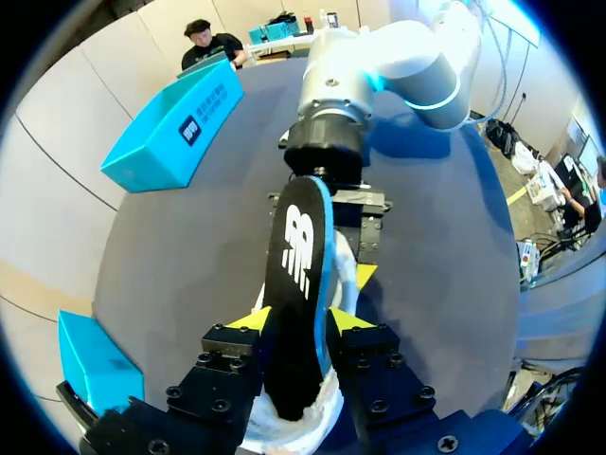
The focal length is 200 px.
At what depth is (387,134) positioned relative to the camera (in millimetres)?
323

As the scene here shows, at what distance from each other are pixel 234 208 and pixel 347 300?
24.2cm

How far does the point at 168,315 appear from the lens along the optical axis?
26.5 centimetres

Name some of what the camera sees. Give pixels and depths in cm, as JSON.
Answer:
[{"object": "insole", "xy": [295, 275], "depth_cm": 11.9}]

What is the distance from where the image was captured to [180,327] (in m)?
0.254

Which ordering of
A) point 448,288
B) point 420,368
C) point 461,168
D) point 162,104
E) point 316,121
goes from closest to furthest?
point 316,121 < point 420,368 < point 448,288 < point 461,168 < point 162,104

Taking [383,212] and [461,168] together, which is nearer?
[383,212]

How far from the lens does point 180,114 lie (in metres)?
0.301

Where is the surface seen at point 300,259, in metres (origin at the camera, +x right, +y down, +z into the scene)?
(-0.001, 0.016, 0.120)

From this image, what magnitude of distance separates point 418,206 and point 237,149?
35.8cm

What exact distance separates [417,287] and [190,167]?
46.4cm

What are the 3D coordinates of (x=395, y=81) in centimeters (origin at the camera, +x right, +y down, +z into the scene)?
(11.5, -18.3, 17.3)

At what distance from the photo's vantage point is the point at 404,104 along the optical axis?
0.355 metres

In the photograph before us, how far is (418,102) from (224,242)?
34.7 cm

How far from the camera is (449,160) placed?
0.908 ft

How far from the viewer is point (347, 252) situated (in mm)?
155

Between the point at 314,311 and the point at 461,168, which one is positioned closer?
the point at 314,311

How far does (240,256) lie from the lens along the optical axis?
0.924 feet
